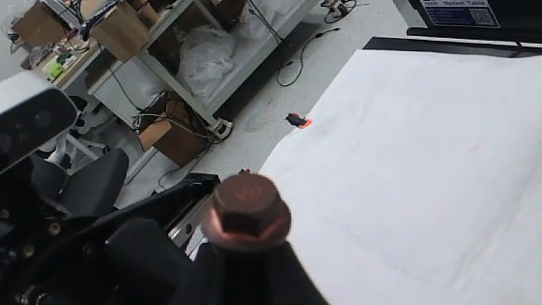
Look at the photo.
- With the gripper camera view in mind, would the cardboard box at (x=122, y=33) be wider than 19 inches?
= no
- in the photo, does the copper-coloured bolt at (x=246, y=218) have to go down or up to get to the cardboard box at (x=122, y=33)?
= up
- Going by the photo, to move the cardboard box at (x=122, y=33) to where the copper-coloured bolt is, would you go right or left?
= right
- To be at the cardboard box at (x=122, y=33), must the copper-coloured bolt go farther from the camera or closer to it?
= farther
